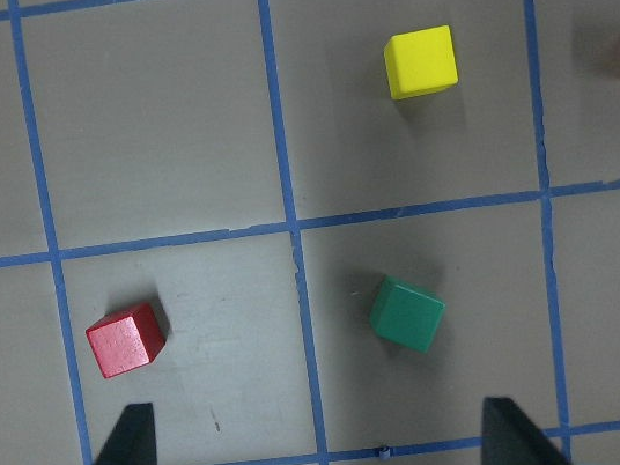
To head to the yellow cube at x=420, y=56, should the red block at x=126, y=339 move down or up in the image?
Up

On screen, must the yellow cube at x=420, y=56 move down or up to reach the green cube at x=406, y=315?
Down

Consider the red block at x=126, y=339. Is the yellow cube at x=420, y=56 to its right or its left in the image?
Right

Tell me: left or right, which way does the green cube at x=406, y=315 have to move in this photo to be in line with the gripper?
Left

